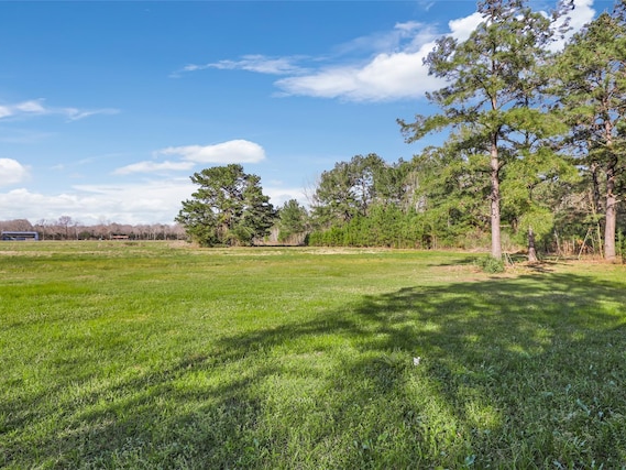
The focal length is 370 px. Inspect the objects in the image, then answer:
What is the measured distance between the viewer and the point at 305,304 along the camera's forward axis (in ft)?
25.9

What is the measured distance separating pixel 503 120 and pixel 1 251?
43.2 meters

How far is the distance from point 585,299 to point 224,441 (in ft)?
30.0

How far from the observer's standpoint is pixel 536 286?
1112 centimetres

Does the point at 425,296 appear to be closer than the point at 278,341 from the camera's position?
No

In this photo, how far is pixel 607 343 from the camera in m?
4.78

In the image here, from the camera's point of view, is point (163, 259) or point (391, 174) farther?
point (391, 174)

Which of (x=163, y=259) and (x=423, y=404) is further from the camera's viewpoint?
(x=163, y=259)

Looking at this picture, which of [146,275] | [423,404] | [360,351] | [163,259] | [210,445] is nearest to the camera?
[210,445]

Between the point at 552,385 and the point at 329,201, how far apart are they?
55.4m

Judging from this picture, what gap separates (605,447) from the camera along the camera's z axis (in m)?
2.44

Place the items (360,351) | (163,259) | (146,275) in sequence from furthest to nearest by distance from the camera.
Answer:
1. (163,259)
2. (146,275)
3. (360,351)

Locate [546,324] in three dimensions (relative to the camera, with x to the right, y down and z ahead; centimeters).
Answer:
(382, 146, 605)

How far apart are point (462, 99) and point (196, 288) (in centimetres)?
1363

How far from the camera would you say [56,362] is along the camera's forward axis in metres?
4.12

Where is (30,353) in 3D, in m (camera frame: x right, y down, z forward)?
(-3.48, 1.46, 4.43)

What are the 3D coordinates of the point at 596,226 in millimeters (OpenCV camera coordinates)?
(16702, -513, 21789)

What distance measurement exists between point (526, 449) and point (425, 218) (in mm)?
16283

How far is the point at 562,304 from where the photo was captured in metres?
7.95

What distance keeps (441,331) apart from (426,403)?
2.68m

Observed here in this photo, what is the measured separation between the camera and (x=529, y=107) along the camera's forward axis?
686 inches

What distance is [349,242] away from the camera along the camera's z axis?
51.1 meters

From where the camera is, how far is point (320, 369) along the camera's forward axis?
388 centimetres
